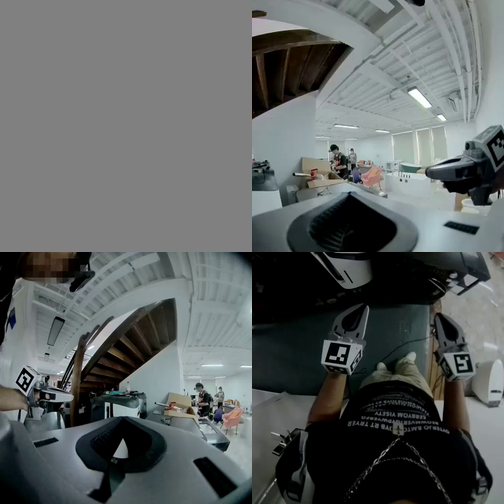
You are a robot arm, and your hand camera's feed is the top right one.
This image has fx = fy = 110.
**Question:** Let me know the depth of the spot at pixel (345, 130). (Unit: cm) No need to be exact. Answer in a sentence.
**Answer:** The spot at pixel (345, 130) lies at roughly 559 centimetres from the camera.

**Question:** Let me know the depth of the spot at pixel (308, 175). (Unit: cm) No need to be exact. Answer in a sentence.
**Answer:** The spot at pixel (308, 175) lies at roughly 110 centimetres from the camera.

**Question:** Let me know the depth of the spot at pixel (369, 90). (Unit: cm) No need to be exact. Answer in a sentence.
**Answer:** The spot at pixel (369, 90) lies at roughly 263 centimetres from the camera.

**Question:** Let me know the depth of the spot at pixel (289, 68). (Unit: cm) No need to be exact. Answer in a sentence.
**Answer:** The spot at pixel (289, 68) lies at roughly 97 centimetres from the camera.

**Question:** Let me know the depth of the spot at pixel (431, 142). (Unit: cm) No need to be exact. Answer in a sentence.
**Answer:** The spot at pixel (431, 142) lies at roughly 602 centimetres from the camera.

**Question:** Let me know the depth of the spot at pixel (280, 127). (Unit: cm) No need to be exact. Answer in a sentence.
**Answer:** The spot at pixel (280, 127) lies at roughly 131 centimetres from the camera.

